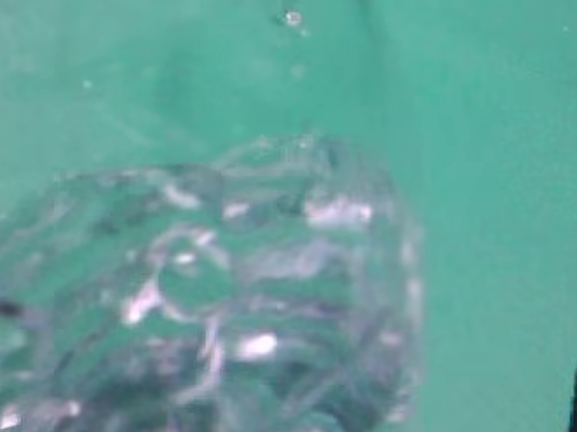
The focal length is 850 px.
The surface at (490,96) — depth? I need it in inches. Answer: approximately 11 inches
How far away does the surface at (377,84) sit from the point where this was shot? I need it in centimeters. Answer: approximately 30 centimeters
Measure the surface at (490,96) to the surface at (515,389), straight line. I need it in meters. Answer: approximately 0.12 meters
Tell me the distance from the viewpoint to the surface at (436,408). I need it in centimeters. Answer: approximately 20 centimeters
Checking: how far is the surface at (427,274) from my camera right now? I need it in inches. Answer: approximately 9 inches
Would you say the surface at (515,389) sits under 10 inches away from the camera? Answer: yes
